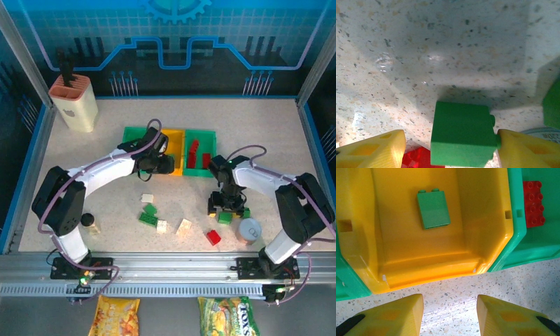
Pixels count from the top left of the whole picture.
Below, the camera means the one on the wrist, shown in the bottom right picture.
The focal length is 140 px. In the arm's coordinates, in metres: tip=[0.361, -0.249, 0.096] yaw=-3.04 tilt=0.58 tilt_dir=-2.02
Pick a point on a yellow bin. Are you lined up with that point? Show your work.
Yellow bin: at (423, 269)
Going straight down, the gripper lands at: (434, 285)
Gap right in the image ≈ -0.013 m
Gap up in the image ≈ 0.018 m
Image right, in the arm's axes = (cos(yaw), sin(yaw)) = (cos(-3.04), sin(-3.04)) = (-0.995, -0.101)
Image up, in the arm's axes = (-sin(yaw), cos(yaw)) = (0.101, -0.995)
Move = gap right × image right + gap up × image up = -0.013 × (-0.995, -0.101) + 0.018 × (0.101, -0.995) = (0.015, -0.017) m
Target = tip + move = (0.361, -0.249) + (0.015, -0.017) = (0.376, -0.266) m
Distance to move = √(0.015² + (-0.017)²) = 0.023 m
Lined up (within 0.02 m)? 0.023 ≥ 0.02, so no
